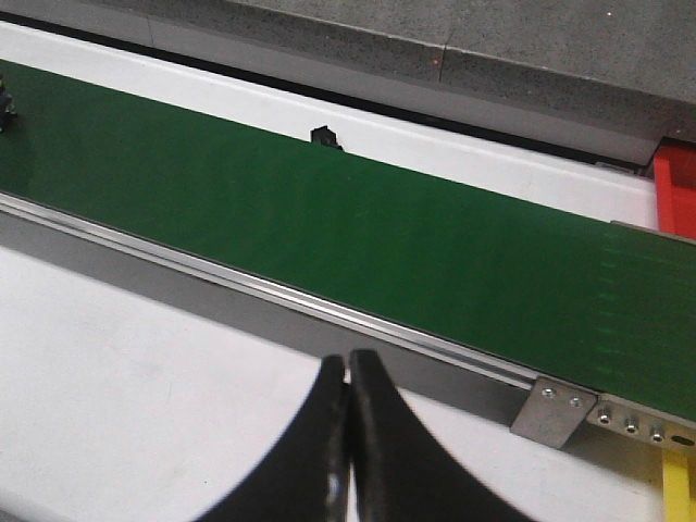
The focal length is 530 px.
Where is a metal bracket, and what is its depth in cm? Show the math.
Pixel: (557, 407)
Opposite edges: (527, 399), (577, 426)
Size in the image = √((577 − 527)² + (426 − 399)²) = 57 px
Real size ≈ 3.4 cm
Distance from the camera = focal length × real size ÷ size in the image = 530 × 3.4 ÷ 57 = 31.6 cm
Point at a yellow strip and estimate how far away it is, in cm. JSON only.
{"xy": [675, 464], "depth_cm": 31.5}
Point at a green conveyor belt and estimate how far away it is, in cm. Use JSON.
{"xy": [583, 299], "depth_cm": 34.8}
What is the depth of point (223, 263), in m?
0.353
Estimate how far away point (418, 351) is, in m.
0.338
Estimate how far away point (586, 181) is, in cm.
54.1
